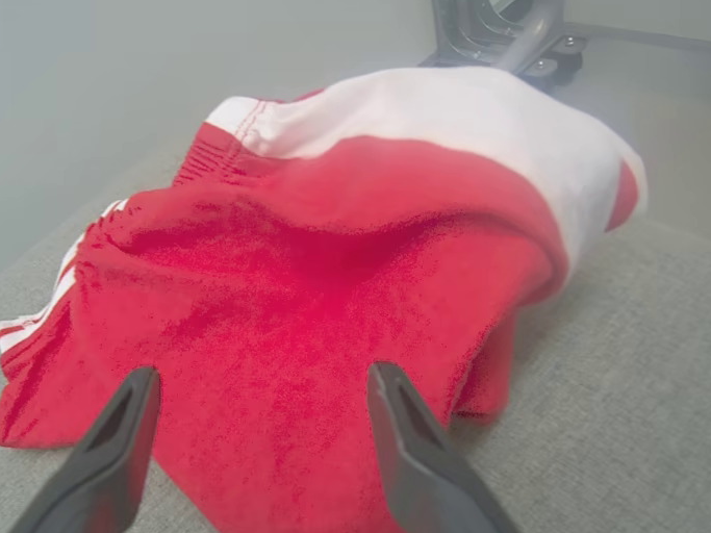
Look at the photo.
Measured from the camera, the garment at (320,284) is 0.154 m away.
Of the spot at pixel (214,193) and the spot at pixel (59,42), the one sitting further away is the spot at pixel (59,42).
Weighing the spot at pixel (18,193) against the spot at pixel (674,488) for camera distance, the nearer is the spot at pixel (674,488).
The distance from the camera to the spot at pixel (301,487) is 0.129 m.
